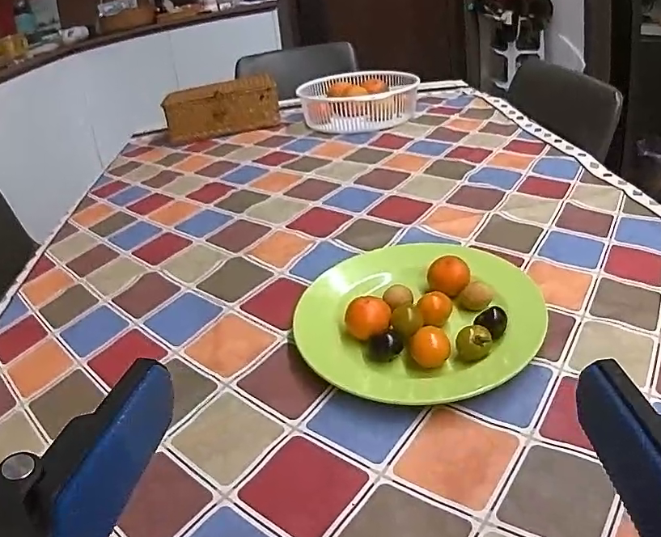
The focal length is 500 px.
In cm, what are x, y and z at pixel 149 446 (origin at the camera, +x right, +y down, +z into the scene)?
(-4.3, 4.3, 10.8)

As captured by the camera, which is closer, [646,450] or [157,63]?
[646,450]

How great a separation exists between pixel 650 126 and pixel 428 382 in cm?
224.9

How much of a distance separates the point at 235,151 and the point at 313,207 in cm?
33.5

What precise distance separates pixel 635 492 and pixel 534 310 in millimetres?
343

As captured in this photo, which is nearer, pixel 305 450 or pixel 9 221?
pixel 305 450

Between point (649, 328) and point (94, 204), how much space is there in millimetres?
833

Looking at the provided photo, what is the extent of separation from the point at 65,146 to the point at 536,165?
1.692 metres

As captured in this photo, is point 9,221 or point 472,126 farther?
point 9,221

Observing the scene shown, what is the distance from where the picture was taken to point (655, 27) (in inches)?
66.98

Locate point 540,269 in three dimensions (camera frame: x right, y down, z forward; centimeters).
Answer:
(21.4, 0.4, 48.0)

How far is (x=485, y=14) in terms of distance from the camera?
2.027m

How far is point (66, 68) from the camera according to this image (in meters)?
1.703

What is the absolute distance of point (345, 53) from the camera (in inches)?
53.71

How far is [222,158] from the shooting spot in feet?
2.976

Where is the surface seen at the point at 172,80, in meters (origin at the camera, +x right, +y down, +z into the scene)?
(-0.681, -0.776, 1.923)

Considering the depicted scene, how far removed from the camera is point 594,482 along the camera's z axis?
27.0cm

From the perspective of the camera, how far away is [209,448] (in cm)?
34.8

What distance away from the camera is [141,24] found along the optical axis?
1838 mm

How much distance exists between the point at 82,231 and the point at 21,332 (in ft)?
0.839

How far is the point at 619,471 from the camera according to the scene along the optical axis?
8.7cm

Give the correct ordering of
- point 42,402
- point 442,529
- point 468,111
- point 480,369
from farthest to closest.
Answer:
point 468,111, point 42,402, point 480,369, point 442,529

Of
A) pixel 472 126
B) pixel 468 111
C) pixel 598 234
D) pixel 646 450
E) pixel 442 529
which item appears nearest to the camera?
pixel 646 450
